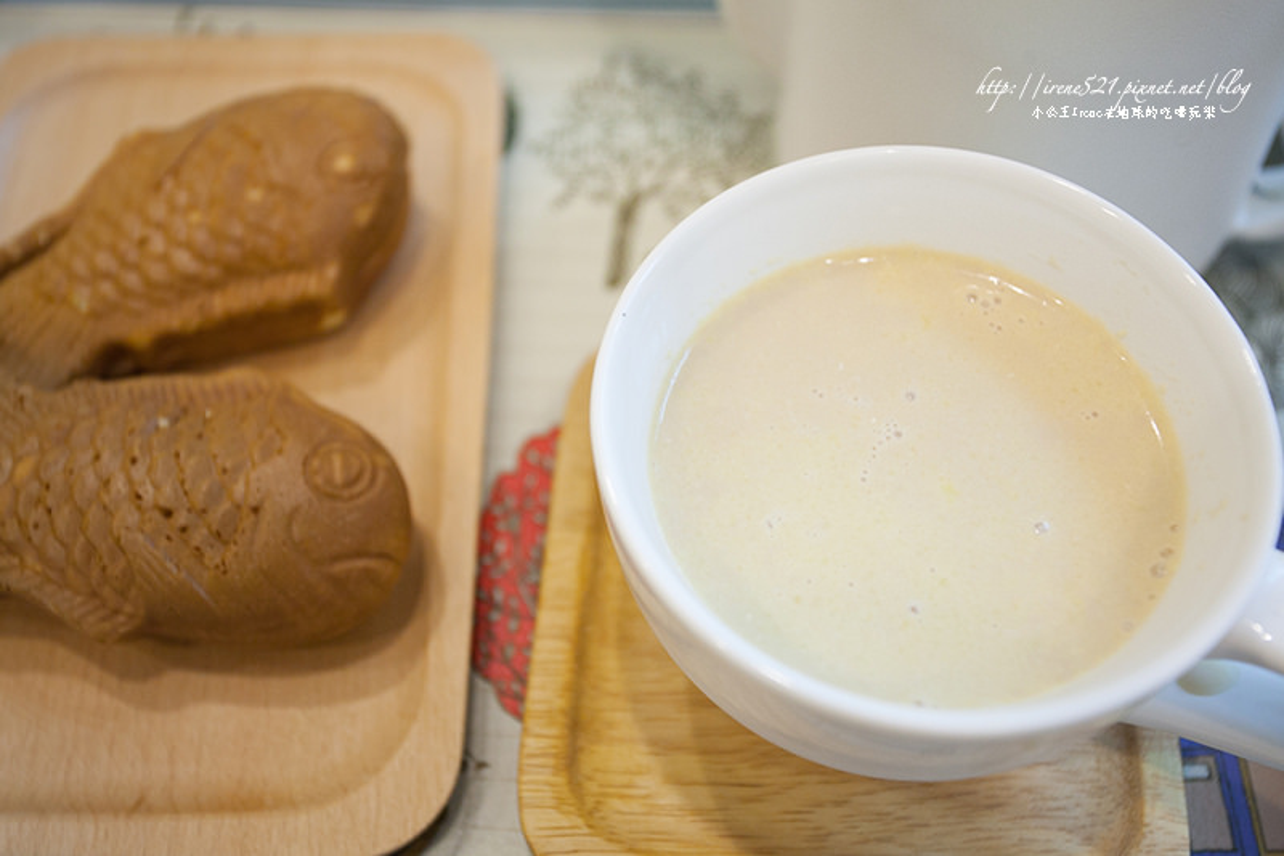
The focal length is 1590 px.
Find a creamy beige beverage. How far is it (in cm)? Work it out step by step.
Position in the image: (917, 479)
Edge pixels: (662, 402), (1177, 551)
Size in the image = sqrt((1177 - 662)^2 + (551 - 402)^2) = 536 px
Real size: about 8.0 cm
Distance from the camera = focal length * real size / size in the image = 1590 * 8.0 / 536 = 23.7 cm
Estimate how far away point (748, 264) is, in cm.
25.0
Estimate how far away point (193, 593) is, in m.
0.259
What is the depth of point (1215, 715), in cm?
23.7
